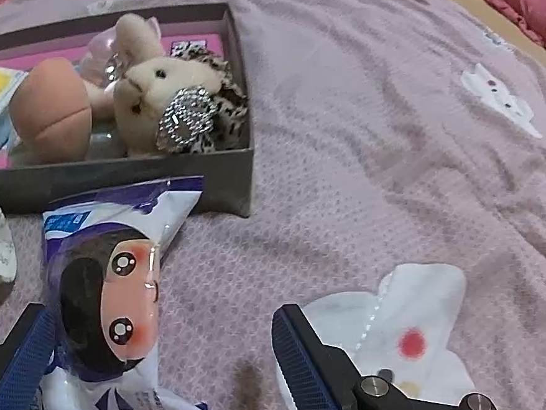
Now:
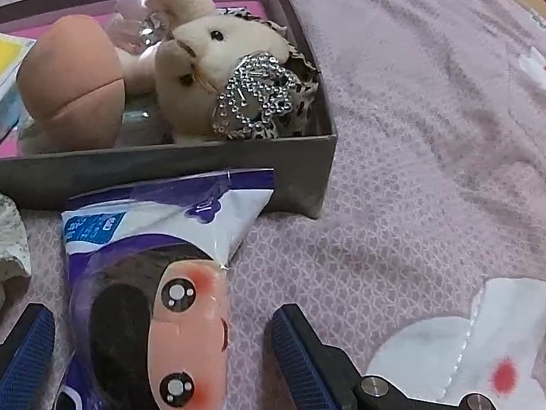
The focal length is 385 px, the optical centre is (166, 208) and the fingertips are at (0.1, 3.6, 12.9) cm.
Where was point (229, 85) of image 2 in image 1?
[166, 113]
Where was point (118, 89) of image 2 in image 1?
[86, 115]
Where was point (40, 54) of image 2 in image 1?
[26, 90]
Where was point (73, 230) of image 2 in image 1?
[50, 224]
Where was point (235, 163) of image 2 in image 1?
[174, 172]
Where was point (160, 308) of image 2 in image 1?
[111, 273]
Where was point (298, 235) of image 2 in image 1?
[227, 229]
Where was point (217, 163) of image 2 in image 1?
[161, 172]
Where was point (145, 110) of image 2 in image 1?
[108, 132]
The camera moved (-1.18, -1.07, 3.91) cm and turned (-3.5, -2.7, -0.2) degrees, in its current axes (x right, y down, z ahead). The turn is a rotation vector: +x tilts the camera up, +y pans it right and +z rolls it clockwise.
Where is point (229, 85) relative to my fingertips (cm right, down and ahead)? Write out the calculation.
In image 1: (166, 113)
Lens distortion: small
Corrected for the turn = (166, 113) rotated by (3.5, 2.7, 0.2) degrees = (185, 88)
Parallax in x = 185 − 229 = -44 px
Pixels from centre = 185 − 166 = 19 px
Depth = (focal length × move right − pixels from centre × move ahead) / parallax = (385 × (-1.18) − 19 × 3.91) / (-44) = (-454.3 − 74.29) / (-44) = -528.59 / (-44) = 12.0 cm
Right of the camera ≈ 2.1 cm
Down from the camera ≈ -4.0 cm
From the fingertips = (right, down, depth) − fingertips = (2.1, -4.0, 12.0) − (0.1, 3.6, 12.9) = (2.0, -7.6, -0.9) cm
Between the fingers? no
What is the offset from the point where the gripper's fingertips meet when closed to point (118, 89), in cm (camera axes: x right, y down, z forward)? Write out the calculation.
In image 1: (86, 115)
Lens distortion: too large to triangulate
Estimated depth ≈ 13.2 cm
Right of the camera ≈ -1.7 cm
Down from the camera ≈ -4.3 cm
From the fingertips = (right, down, depth) − fingertips = (-1.7, -4.3, 13.2) − (0.1, 3.6, 12.9) = (-1.8, -7.9, 0.3) cm
Between the fingers? no
